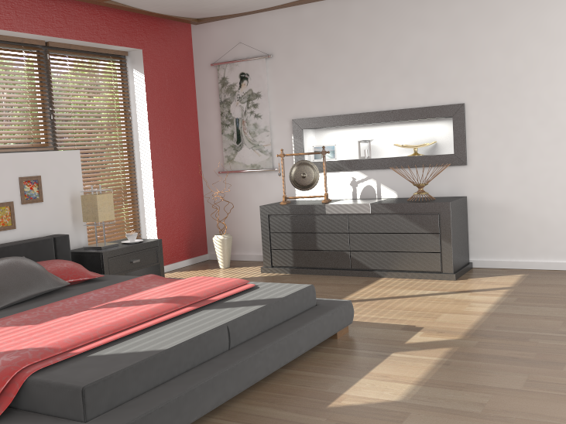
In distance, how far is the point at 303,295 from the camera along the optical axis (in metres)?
3.84

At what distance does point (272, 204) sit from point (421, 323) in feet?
7.69

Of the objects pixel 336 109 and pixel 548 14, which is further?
pixel 336 109

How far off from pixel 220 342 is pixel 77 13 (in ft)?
11.9

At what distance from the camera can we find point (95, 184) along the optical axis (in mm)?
5967

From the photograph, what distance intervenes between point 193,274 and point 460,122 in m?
2.70

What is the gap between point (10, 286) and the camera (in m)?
3.85

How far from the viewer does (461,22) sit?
5.69 m

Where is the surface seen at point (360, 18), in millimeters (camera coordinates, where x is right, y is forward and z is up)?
(678, 6094, 1699)

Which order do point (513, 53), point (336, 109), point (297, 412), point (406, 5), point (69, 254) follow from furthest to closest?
1. point (336, 109)
2. point (406, 5)
3. point (513, 53)
4. point (69, 254)
5. point (297, 412)

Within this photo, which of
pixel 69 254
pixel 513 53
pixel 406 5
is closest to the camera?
pixel 69 254

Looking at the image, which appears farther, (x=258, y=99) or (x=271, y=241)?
(x=258, y=99)

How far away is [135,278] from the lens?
4.26 metres

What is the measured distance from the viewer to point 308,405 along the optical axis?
2932 millimetres

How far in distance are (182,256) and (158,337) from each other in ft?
12.6

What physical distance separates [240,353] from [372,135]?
12.2 ft

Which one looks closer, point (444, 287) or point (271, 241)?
point (444, 287)

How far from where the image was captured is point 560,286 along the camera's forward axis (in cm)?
494

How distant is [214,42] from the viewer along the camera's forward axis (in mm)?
6844

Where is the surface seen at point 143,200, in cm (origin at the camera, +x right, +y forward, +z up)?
(-133, 647, 11)

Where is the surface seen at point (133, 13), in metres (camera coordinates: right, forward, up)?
(-1.36, 6.19, 1.81)

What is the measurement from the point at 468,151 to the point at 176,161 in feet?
9.02

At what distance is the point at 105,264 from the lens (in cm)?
507
